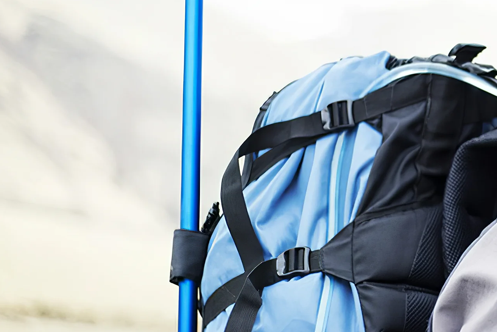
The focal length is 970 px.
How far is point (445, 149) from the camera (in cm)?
75.2
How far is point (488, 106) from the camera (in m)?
0.765
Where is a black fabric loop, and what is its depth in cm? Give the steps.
Pixel: (188, 255)
Edges: (177, 283), (193, 230)
Apparent size = √((193 - 177)² + (283 - 230)²) = 55 px
Actual size ≈ 4.9 cm
Depth = focal length · actual size / apparent size = 970 · 4.9 / 55 = 86.4 cm
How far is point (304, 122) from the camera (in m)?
0.799
